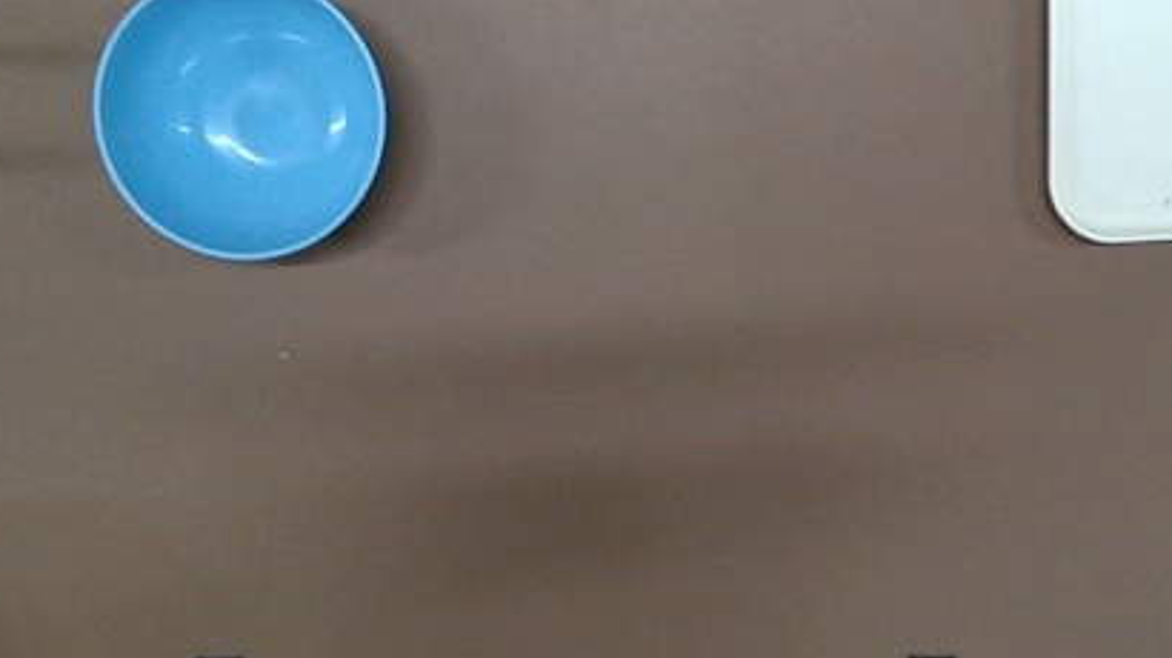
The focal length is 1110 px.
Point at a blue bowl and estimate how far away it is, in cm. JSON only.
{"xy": [238, 90], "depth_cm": 54.5}
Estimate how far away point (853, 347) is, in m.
0.582
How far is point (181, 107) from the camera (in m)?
0.537
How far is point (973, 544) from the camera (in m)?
0.598
